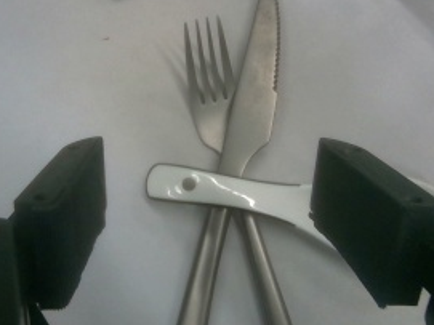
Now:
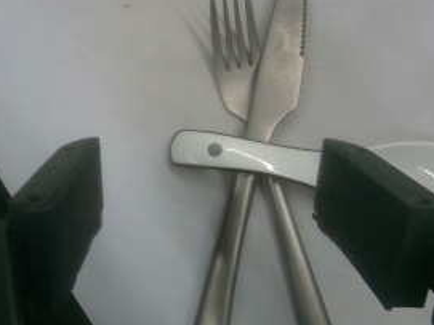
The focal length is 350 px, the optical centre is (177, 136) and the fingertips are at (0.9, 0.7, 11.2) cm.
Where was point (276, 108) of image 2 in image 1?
[249, 142]
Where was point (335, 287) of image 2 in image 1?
[305, 317]
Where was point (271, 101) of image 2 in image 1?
[245, 135]
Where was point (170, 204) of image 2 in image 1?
[147, 237]
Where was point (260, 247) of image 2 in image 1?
[233, 278]
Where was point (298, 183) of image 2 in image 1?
[271, 217]
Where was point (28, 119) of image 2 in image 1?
[7, 151]
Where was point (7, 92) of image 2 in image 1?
out of view
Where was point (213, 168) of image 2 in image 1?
[188, 203]
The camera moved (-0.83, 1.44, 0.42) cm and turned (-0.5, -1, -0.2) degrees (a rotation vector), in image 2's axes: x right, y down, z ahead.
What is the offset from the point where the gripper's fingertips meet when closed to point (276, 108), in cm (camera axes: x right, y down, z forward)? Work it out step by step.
Same point in image 1: (249, 142)
Lens distortion: small
With the camera's turn undone = (249, 142) rotated by (0.5, 1, 0.2) degrees = (255, 139)
Disparity in y = 139 − 108 = 31 px
Pixels from centre = 139 − 136 = 3 px
Depth = (focal length × move down − pixels from centre × move ahead) / disparity = (350 × 1.44 − 3 × 0.42) / 31 = (504 − 1.26) / 31 = 502.74 / 31 = 16.2 cm
Right of the camera = (x − centre x) × depth / focal length = (276 − 177) × 16.2 / 350 = 4.6 cm
Down from the camera = (y − centre y) × depth / focal length = (108 − 136) × 16.2 / 350 = -1.3 cm
From the fingertips = (right, down, depth) − fingertips = (4.6, -1.3, 16.2) − (0.9, 0.7, 11.2) = (3.7, -2.0, 5.0) cm
Is that point where the fingertips would close? no
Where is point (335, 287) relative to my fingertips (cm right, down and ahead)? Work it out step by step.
Same point in image 1: (305, 317)
Lens distortion: small
With the camera's turn undone = (305, 317) rotated by (0.5, 1, 0.2) degrees = (311, 315)
Disparity in y = 315 − 287 = 28 px
Pixels from centre = 315 − 136 = 179 px
Depth = (focal length × move down − pixels from centre × move ahead) / disparity = (350 × 1.44 − 179 × 0.42) / 28 = (504 − 75.18) / 28 = 428.82 / 28 = 15.3 cm
Right of the camera = (x − centre x) × depth / focal length = (335 − 177) × 15.3 / 350 = 6.9 cm
Down from the camera = (y − centre y) × depth / focal length = (287 − 136) × 15.3 / 350 = 6.6 cm
From the fingertips = (right, down, depth) − fingertips = (6.9, 6.6, 15.3) − (0.9, 0.7, 11.2) = (6.0, 5.9, 4.1) cm
Is that point where the fingertips would close? no
